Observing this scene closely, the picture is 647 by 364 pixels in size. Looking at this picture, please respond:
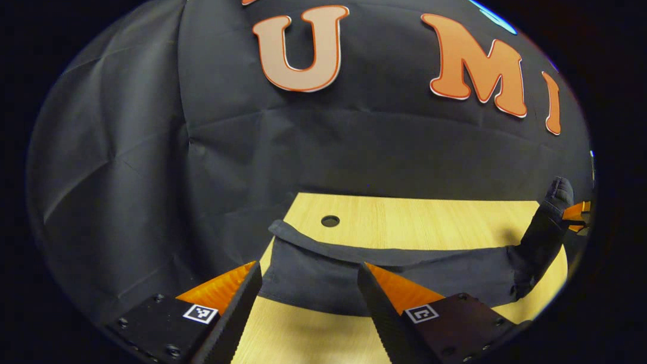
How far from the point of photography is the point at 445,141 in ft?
1.428

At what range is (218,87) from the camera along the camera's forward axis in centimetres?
46.1

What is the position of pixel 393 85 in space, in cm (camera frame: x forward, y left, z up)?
(38.5, -17.4, 26.4)

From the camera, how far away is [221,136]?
21.40 inches

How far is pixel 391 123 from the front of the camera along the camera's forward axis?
0.446 m

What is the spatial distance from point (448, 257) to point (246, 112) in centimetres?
68.8

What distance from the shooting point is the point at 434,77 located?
0.340m

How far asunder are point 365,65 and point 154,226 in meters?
0.742

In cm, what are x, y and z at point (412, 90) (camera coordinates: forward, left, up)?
(38.0, -22.2, 25.4)

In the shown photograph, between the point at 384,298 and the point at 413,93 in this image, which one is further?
the point at 413,93

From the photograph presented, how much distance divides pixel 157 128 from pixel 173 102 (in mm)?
123

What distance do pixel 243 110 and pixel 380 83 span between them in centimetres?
40.5

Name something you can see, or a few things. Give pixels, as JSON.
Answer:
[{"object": "light wooden table", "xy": [417, 219]}, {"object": "black cloth wall", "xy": [316, 148]}]

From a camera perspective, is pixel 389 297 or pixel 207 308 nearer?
pixel 207 308

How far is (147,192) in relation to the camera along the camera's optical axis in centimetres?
36.1

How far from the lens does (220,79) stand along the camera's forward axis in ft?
1.465

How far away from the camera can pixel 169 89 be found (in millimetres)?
391
